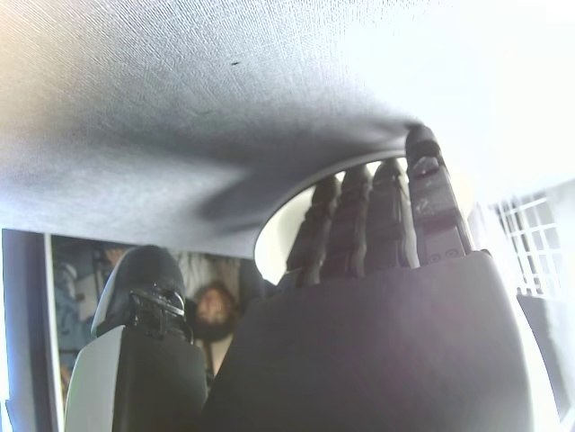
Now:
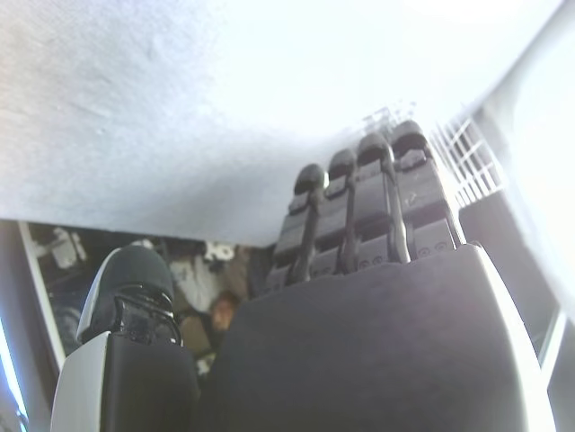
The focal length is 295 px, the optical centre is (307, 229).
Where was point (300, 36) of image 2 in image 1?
[469, 148]
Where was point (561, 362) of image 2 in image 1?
out of view
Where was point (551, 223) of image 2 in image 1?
out of view
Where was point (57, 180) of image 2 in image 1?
[145, 218]
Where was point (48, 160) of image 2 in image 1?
[148, 205]
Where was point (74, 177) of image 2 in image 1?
[163, 217]
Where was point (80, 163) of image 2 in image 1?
[178, 209]
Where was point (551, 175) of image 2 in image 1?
out of view
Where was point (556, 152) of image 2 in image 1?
out of view
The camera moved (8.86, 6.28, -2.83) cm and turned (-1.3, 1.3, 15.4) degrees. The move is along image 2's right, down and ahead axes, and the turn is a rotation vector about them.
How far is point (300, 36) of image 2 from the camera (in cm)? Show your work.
Match in image 1: (469, 148)
Lens distortion: small
With the camera's turn undone = (469, 148) rotated by (1.3, -1.3, -15.4) degrees = (434, 103)
Parallax in x = 434 - 300 = 134 px
Pixels from centre = 434 - 307 = 127 px
Depth = (focal length · move right - pixels from centre · move ahead) / parallax = (295 · 8.86 - 127 · (-2.83)) / 134 = (2613.7 - (-359.41)) / 134 = 2973.11 / 134 = 22.2 cm
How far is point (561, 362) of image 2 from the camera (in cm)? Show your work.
Match in image 1: out of view, so can't triangulate
Depth by eye ≈ 60.0 cm
